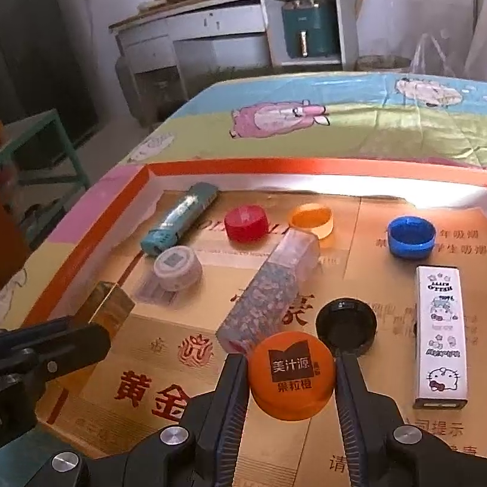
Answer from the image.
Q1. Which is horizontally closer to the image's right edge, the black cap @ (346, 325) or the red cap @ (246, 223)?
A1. the black cap

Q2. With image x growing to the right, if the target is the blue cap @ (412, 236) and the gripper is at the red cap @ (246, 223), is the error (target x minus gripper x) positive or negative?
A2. positive

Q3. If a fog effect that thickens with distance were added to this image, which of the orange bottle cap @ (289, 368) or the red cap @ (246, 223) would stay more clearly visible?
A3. the orange bottle cap

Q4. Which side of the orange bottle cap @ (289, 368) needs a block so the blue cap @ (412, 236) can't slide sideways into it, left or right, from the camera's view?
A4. right

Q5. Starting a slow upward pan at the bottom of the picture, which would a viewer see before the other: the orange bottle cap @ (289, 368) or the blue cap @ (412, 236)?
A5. the orange bottle cap

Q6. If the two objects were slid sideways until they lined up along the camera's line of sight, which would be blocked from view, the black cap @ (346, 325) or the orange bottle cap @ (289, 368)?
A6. the black cap

